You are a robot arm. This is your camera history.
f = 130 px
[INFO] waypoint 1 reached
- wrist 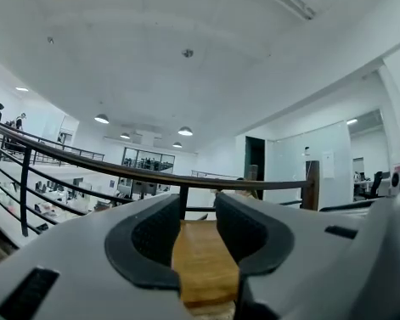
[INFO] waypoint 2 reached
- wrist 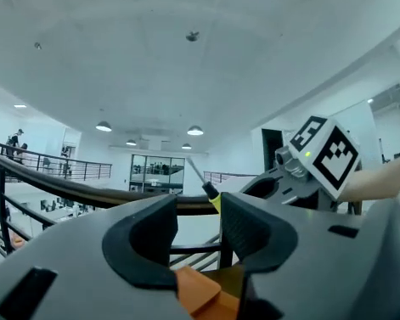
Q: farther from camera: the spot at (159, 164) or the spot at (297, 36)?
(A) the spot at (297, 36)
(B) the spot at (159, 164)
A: (B) the spot at (159, 164)
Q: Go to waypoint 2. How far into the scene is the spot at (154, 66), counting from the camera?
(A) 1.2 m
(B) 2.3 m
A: (B) 2.3 m
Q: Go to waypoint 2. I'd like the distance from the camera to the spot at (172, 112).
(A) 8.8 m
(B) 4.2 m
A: (B) 4.2 m
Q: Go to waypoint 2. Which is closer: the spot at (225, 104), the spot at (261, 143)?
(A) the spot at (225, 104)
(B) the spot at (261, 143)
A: (B) the spot at (261, 143)
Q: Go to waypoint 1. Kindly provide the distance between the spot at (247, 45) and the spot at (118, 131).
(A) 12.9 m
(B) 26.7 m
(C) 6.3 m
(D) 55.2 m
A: (C) 6.3 m
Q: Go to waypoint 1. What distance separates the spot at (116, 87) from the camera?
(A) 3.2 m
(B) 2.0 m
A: (A) 3.2 m
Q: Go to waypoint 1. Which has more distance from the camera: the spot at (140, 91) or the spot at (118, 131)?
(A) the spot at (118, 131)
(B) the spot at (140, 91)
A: (A) the spot at (118, 131)
